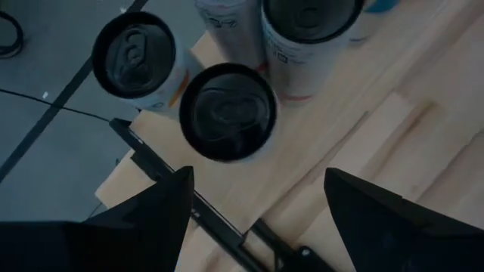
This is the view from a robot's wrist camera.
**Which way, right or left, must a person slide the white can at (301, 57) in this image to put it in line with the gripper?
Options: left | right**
left

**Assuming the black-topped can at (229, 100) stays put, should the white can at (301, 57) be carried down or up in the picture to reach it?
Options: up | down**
down

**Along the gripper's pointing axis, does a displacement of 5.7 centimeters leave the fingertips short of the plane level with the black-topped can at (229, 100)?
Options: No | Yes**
No

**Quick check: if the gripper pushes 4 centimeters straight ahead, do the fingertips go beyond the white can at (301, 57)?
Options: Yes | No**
No

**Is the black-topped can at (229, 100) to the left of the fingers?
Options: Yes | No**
Yes

